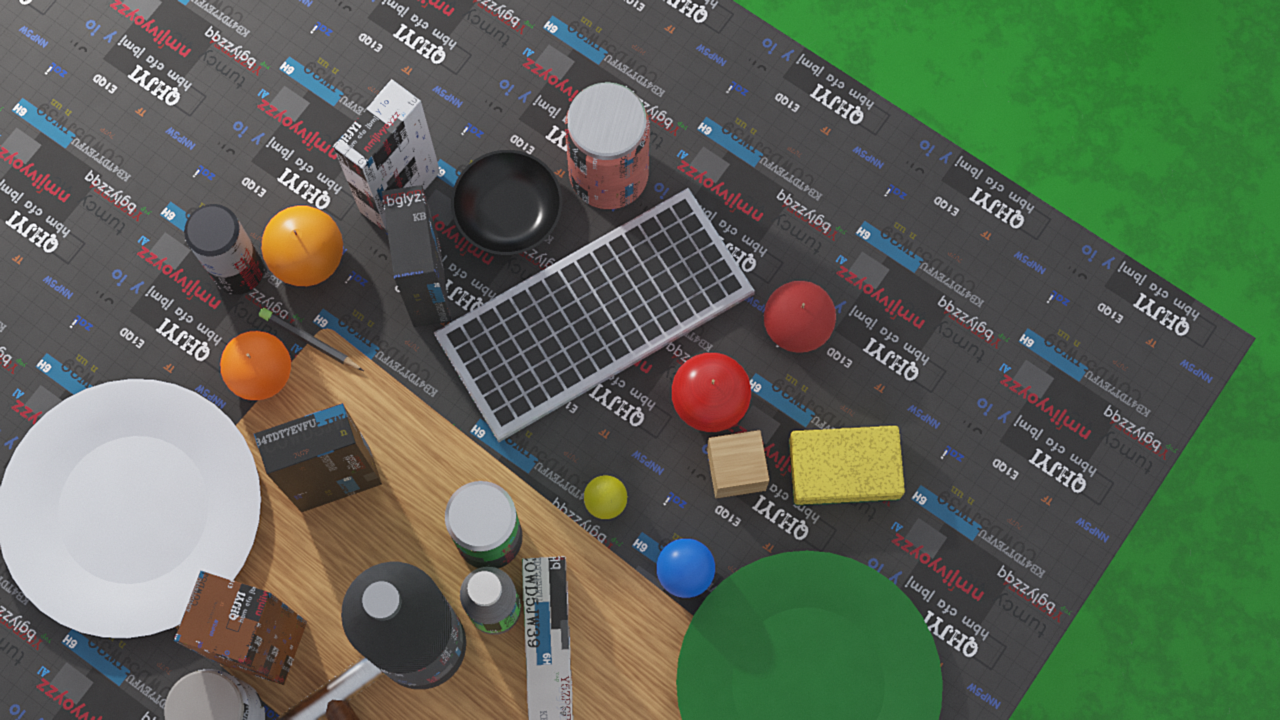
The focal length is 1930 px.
In this image, the depth of the ball at (605, 497) is roughly 187 centimetres.
The camera is separated from the bottle at (490, 600) by 175 centimetres.
Point (436, 281) appears at a camera distance of 183 centimetres.
The estimated depth of the pencil at (307, 338) from the camera is 195 centimetres.
Ranking point (370, 388) and point (427, 654) by depth, the farther comes out as point (370, 388).
The distance from the camera to the keyboard at (593, 314) is 195 centimetres.
The range from the camera to point (86, 578) is 189 centimetres.
